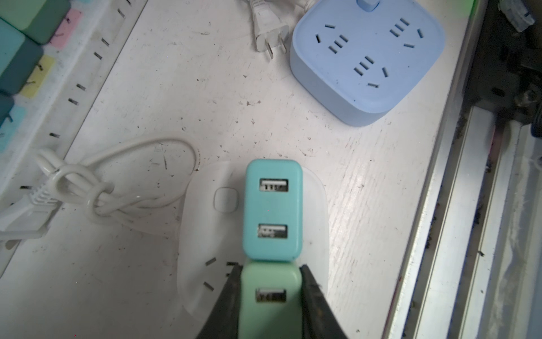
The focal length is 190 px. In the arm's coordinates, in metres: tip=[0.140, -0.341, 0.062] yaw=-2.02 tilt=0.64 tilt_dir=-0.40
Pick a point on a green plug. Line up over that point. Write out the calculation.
Green plug: pixel (270, 293)
Where the gripper would land: (268, 275)
Gap right in the picture ≈ 0.001 m
Gap up in the picture ≈ 0.000 m
Picture right, in the arm's axes = (cos(yaw), sin(yaw)) = (cos(-2.02), sin(-2.02)) = (-0.434, -0.901)
Picture up, in the arm's axes = (-sin(yaw), cos(yaw)) = (0.901, -0.434)
Move = gap right * picture right + gap up * picture up = 0.001 * (-0.434, -0.901) + 0.000 * (0.901, -0.434) = (0.000, -0.001) m
New position = tip + move = (0.140, -0.341) + (0.000, -0.001) = (0.140, -0.342) m
Length of the move = sqrt(0.000^2 + (-0.001)^2) = 0.001 m
Lined up to begin with (within 0.02 m)? 0.001 < 0.02, so yes
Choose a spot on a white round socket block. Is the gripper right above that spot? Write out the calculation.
White round socket block: pixel (205, 234)
Where the gripper would land: (268, 275)
Gap right in the picture ≈ -0.042 m
Gap up in the picture ≈ 0.014 m
Picture right, in the arm's axes = (cos(yaw), sin(yaw)) = (cos(-2.02), sin(-2.02)) = (-0.434, -0.901)
Picture up, in the arm's axes = (-sin(yaw), cos(yaw)) = (0.901, -0.434)
Move = gap right * picture right + gap up * picture up = -0.042 * (-0.434, -0.901) + 0.014 * (0.901, -0.434) = (0.031, 0.032) m
New position = tip + move = (0.140, -0.341) + (0.031, 0.032) = (0.171, -0.309) m
Length of the move = sqrt(0.031^2 + 0.032^2) = 0.045 m
Lined up (within 0.02 m)? 0.045 >= 0.02, so no
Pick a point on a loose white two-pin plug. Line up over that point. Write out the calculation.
Loose white two-pin plug: pixel (268, 38)
Where the gripper would land: (268, 275)
Gap right in the picture ≈ -0.002 m
Gap up in the picture ≈ 0.167 m
Picture right, in the arm's axes = (cos(yaw), sin(yaw)) = (cos(-2.02), sin(-2.02)) = (-0.434, -0.901)
Picture up, in the arm's axes = (-sin(yaw), cos(yaw)) = (0.901, -0.434)
Move = gap right * picture right + gap up * picture up = -0.002 * (-0.434, -0.901) + 0.167 * (0.901, -0.434) = (0.151, -0.071) m
New position = tip + move = (0.140, -0.341) + (0.151, -0.071) = (0.291, -0.412) m
Length of the move = sqrt(0.151^2 + (-0.071)^2) = 0.167 m
Lined up to begin with (within 0.02 m)? 0.167 >= 0.02, so no
